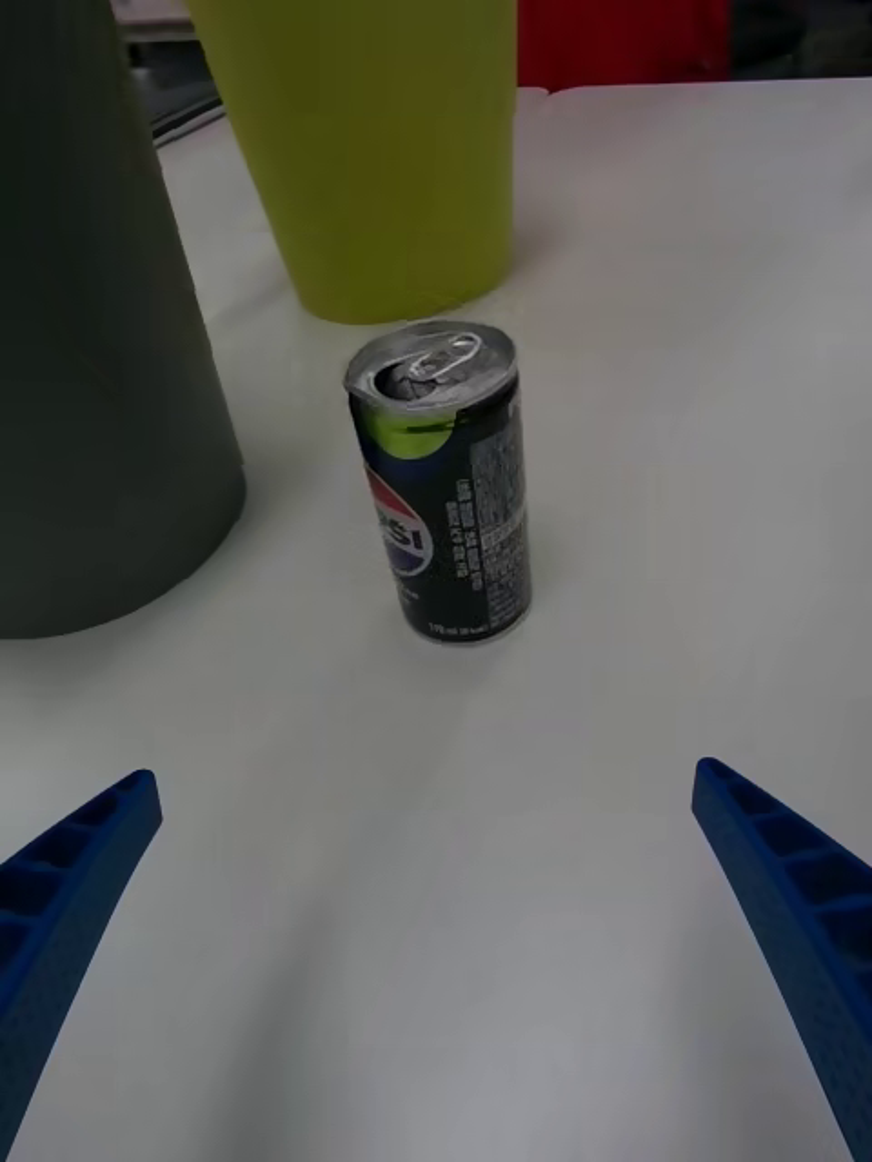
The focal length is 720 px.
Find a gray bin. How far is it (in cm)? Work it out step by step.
Position in the image: (93, 364)
Edges: (122, 44), (122, 616)
Apparent size = 616 − 44 = 572 px
Physical size ≈ 20.6 cm
Depth = focal length × physical size ÷ apparent size = 720 × 20.6 ÷ 572 = 25.9 cm
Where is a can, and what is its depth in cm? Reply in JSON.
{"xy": [447, 489], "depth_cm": 21.1}
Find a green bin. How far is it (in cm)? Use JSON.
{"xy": [375, 146], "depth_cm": 38.4}
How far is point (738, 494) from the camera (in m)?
0.30
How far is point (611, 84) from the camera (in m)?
0.82
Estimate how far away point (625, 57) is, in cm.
80.2
